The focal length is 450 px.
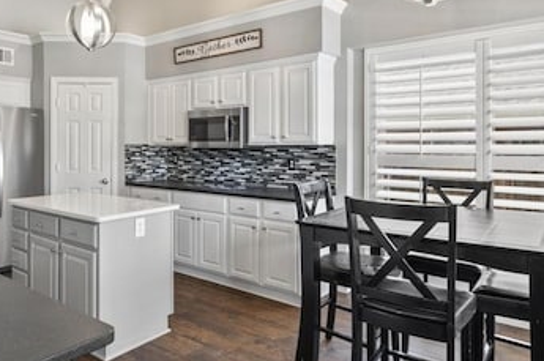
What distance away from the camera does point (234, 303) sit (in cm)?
402

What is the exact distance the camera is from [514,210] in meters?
3.46

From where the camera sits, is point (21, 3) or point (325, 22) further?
point (21, 3)

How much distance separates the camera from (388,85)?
13.2ft

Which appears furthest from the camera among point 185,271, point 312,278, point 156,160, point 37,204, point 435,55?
point 156,160

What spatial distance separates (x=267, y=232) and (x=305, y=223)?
148 centimetres

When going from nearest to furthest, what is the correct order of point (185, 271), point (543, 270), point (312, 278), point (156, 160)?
1. point (543, 270)
2. point (312, 278)
3. point (185, 271)
4. point (156, 160)

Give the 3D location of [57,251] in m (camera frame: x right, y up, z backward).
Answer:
(-1.52, -0.50, -3.07)

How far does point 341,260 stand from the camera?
2.82 metres

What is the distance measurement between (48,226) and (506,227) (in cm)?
293

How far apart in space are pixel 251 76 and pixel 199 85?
2.43ft

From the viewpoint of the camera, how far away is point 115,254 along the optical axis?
116 inches

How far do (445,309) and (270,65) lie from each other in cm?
287

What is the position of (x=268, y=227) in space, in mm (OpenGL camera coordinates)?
(-46, -413, -4074)

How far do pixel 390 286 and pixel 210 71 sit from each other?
3.17 m

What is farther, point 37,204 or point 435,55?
point 435,55

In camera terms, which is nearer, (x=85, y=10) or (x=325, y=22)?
(x=85, y=10)

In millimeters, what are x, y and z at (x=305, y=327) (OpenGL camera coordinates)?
(180, -854, -2747)

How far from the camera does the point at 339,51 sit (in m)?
4.21

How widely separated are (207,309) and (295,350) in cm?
98

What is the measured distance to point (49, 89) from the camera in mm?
4990

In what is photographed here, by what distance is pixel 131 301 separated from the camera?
3077 millimetres

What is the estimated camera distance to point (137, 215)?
3.02 m
